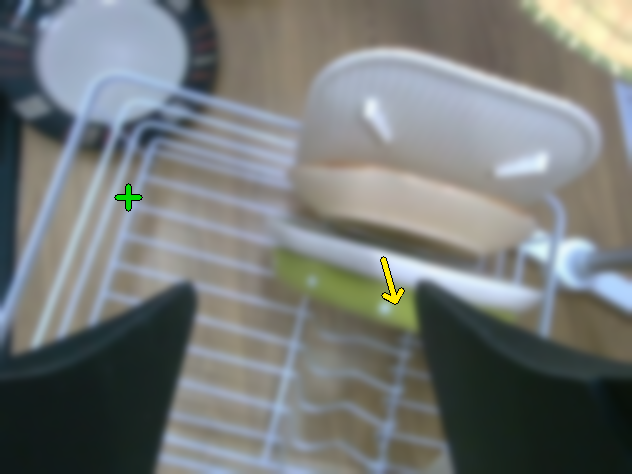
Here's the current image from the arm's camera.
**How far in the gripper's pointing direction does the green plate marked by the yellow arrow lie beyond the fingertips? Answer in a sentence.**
Only counting the approach direction, the green plate marked by the yellow arrow is forward of the fingertip plane by 3.3 cm.

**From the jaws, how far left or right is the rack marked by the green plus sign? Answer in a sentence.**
I need to move sideways to line up with the rack marked by the green plus sign, and the move is 19.1 cm to the left.

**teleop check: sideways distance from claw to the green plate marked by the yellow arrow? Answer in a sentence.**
Centering the tool tip on the green plate marked by the yellow arrow calls for a sideways translation of 5.0 cm to the right.

